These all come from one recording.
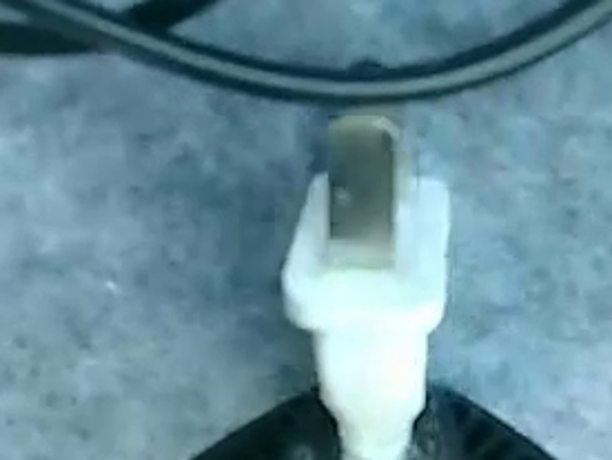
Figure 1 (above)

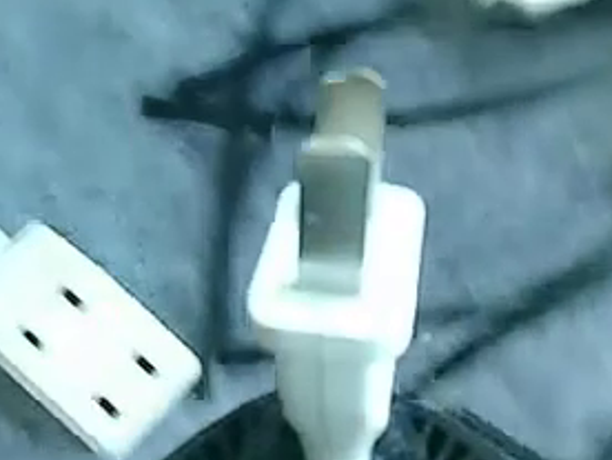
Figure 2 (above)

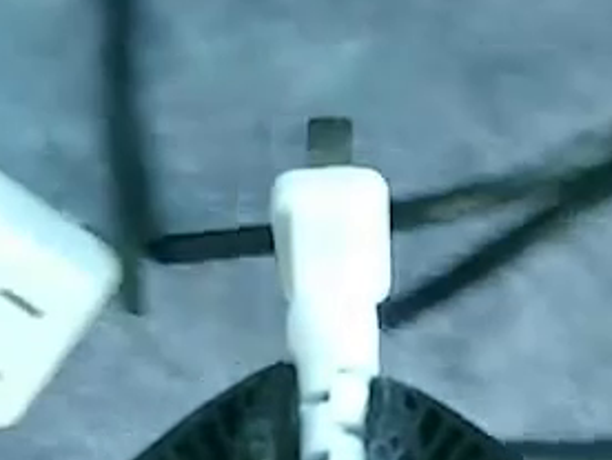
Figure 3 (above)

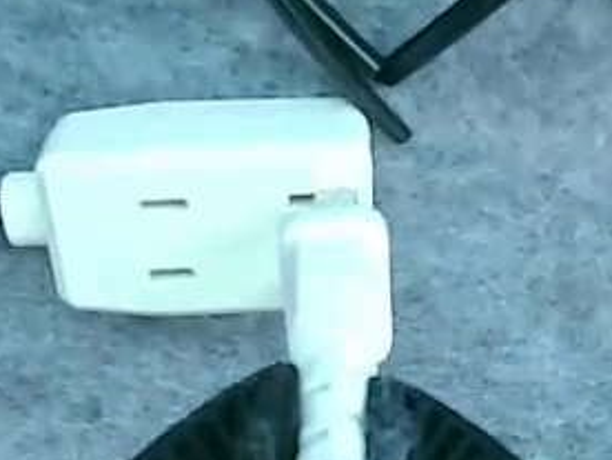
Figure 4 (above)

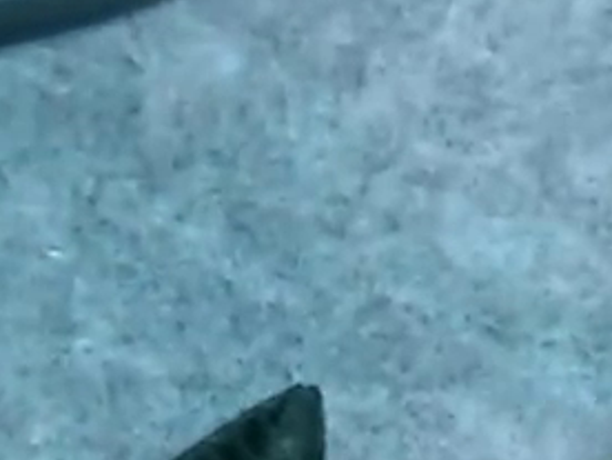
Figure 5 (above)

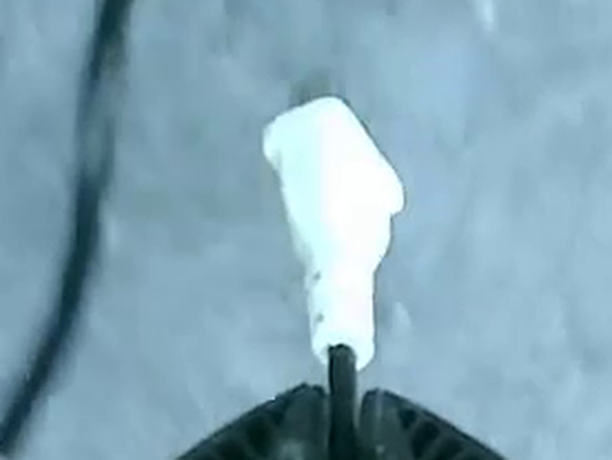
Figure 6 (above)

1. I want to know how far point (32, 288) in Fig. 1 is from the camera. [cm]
Approximately 13.0 cm.
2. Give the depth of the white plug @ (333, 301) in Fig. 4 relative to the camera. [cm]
The camera is 13.1 cm from the white plug @ (333, 301) in Fig. 4.
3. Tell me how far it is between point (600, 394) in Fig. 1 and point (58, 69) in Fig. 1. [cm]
That's roughly 7.7 cm.
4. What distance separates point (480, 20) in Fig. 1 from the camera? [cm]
Roughly 10.6 cm from the viewpoint.
